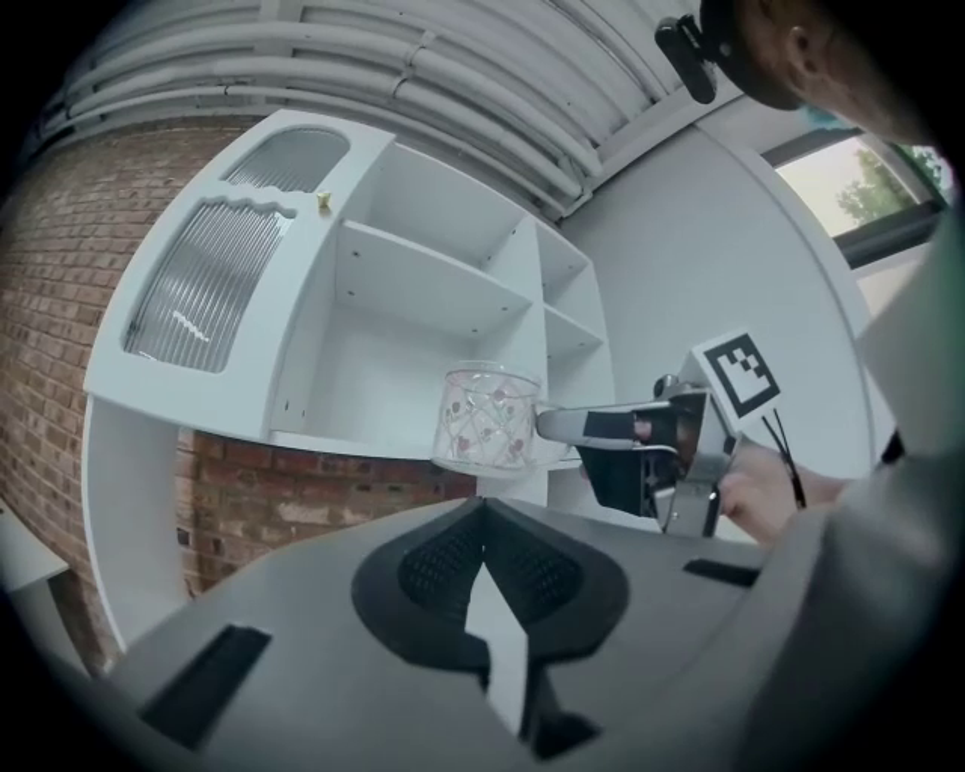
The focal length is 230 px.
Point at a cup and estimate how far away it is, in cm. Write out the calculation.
Position in the image: (490, 403)
Opposite edges: (495, 477), (513, 372)
Apparent size = √((513 − 495)² + (477 − 372)²) = 107 px
Real size ≈ 8.1 cm
Distance from the camera = focal length × real size / apparent size = 230 × 8.1 / 107 = 17.4 cm
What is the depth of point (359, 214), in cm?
38.6
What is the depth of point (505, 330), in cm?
53.7
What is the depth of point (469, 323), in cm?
56.7
